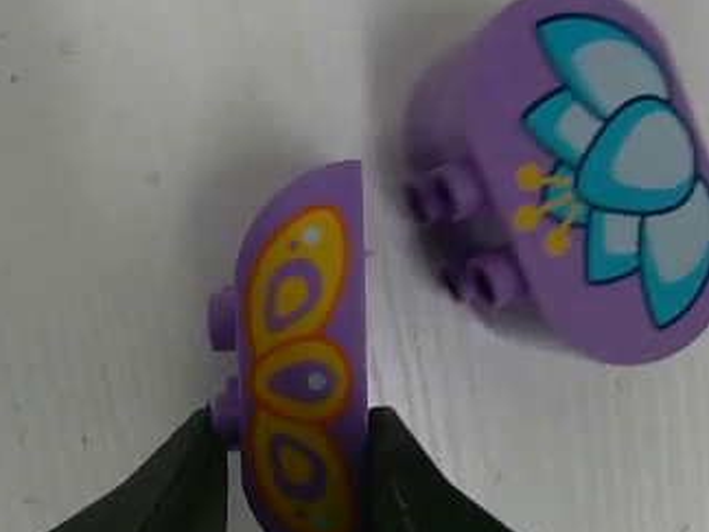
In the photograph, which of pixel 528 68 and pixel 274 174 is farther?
pixel 274 174

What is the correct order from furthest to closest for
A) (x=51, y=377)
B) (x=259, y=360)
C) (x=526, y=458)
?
(x=526, y=458)
(x=51, y=377)
(x=259, y=360)

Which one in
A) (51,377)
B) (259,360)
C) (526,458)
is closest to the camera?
(259,360)

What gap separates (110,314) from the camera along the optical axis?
0.152 metres

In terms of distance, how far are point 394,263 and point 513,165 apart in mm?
36

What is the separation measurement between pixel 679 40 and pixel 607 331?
7.2 cm

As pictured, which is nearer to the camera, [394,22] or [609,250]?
[609,250]

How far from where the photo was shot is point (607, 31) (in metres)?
0.142

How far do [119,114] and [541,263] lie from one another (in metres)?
0.077

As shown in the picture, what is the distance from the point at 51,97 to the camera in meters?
0.150

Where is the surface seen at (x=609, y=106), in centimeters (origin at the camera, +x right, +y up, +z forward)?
(4.1, 2.5, 14.1)

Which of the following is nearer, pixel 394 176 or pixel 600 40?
pixel 600 40

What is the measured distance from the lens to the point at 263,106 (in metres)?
0.159

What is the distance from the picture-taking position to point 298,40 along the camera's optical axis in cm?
16.0

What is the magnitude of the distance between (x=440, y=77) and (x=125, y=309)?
0.234ft

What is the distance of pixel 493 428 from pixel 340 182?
69 millimetres

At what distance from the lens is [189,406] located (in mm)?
155

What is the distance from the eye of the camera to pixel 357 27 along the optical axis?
0.534 ft

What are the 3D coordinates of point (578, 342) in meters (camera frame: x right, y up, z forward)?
(0.036, -0.012, 0.139)

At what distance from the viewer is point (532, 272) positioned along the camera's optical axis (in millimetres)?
138

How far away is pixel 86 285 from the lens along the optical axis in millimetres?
151

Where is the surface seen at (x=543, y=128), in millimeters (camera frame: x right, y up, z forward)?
(30, 21, 138)
